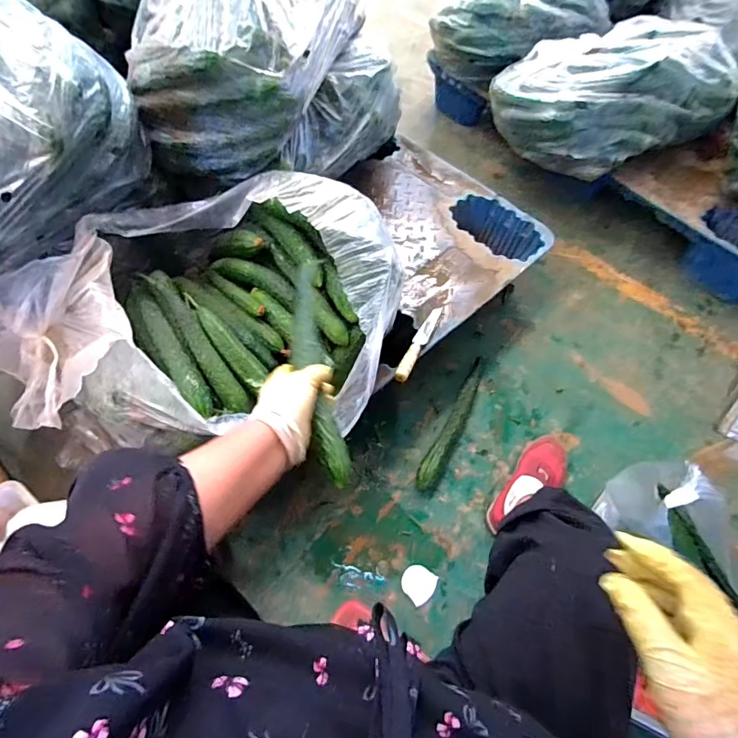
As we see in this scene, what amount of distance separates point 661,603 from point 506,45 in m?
1.411

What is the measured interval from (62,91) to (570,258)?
1166mm

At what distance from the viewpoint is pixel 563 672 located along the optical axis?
1.356 ft

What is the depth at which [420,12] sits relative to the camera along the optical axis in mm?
1967

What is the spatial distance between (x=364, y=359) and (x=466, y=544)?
1.418ft

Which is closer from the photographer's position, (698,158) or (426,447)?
(426,447)

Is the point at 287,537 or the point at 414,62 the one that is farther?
the point at 414,62

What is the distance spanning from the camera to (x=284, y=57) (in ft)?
2.398

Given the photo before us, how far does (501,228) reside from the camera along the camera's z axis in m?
1.133

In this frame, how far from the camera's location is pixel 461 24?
1.249 m

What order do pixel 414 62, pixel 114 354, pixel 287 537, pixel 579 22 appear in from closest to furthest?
pixel 114 354 < pixel 287 537 < pixel 579 22 < pixel 414 62

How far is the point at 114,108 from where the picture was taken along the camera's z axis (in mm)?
671

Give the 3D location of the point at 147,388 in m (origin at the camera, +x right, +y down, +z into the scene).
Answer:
(-0.307, 0.027, 0.603)

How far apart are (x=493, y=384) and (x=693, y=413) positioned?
18.14 inches

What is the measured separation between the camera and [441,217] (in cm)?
107.5

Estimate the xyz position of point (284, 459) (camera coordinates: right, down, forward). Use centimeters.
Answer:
(-8.2, 8.8, 42.6)

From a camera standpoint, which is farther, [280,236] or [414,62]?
[414,62]

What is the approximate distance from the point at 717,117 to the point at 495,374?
0.872m

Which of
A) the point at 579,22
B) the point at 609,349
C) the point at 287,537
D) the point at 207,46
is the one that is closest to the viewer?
the point at 207,46

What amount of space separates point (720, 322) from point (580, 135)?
2.020 feet

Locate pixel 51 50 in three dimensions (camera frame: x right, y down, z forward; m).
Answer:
(-0.419, -0.419, 0.575)

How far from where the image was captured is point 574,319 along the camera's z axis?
1.119m

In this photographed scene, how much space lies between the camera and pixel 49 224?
644 mm
